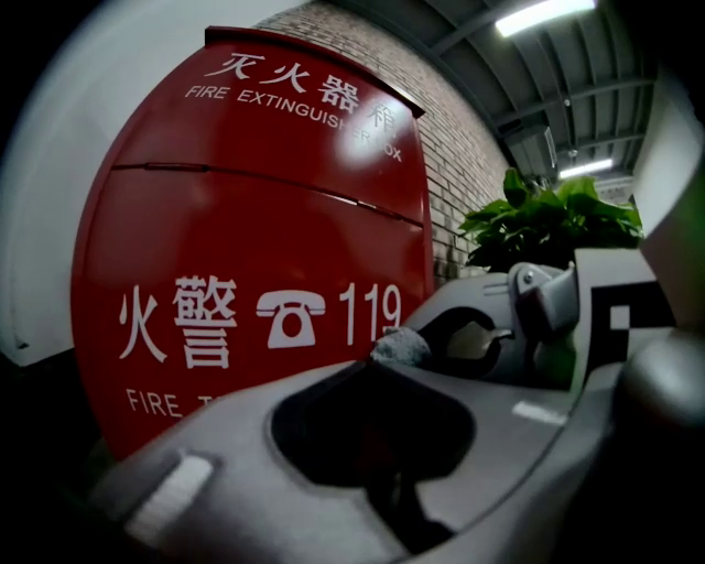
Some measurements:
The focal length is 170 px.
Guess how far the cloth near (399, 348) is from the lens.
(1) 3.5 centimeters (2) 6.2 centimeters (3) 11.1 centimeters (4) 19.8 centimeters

3

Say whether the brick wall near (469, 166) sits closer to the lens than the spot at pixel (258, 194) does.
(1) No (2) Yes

1

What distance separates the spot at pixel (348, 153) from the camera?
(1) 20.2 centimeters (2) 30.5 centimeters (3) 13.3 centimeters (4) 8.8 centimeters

3

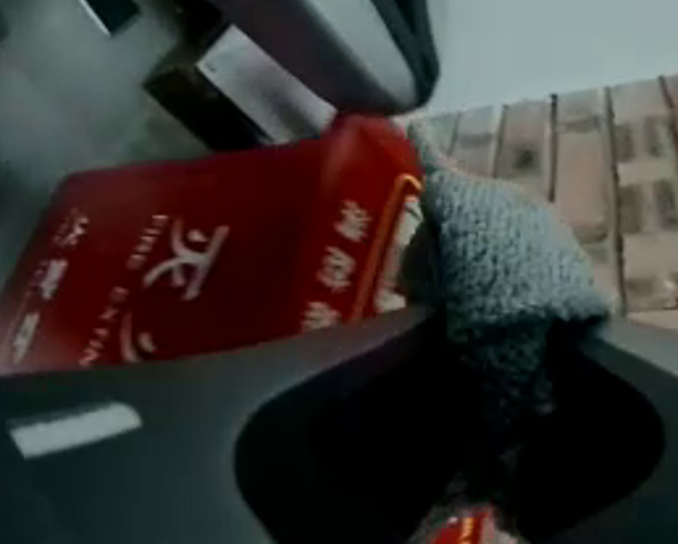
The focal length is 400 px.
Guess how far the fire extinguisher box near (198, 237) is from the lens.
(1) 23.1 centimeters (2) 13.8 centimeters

1

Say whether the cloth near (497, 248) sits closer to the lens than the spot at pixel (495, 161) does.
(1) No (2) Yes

2

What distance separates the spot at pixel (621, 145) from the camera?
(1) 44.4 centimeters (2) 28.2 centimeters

2

